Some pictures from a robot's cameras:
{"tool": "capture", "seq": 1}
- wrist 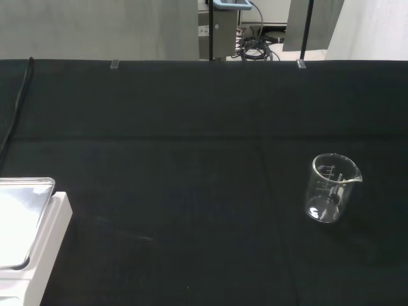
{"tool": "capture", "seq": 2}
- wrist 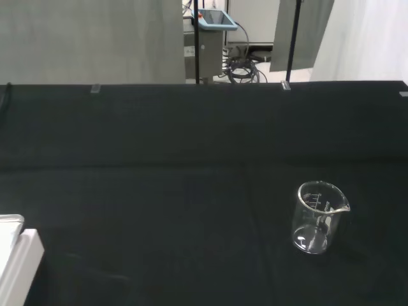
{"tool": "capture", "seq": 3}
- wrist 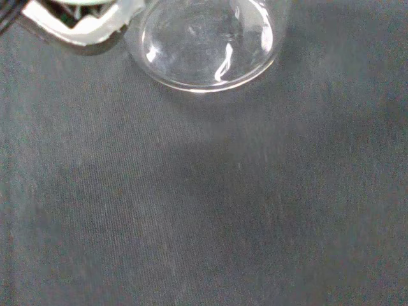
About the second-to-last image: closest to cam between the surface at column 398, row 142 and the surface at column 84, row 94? That's the surface at column 398, row 142.
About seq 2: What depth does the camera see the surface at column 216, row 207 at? About 0.686 m from the camera.
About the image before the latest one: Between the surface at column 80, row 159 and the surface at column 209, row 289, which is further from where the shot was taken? The surface at column 80, row 159 is further.
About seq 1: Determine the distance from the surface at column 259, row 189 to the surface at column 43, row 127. Roughly 0.480 m in a straight line.
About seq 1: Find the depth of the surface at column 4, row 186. Depth: 0.606 m.
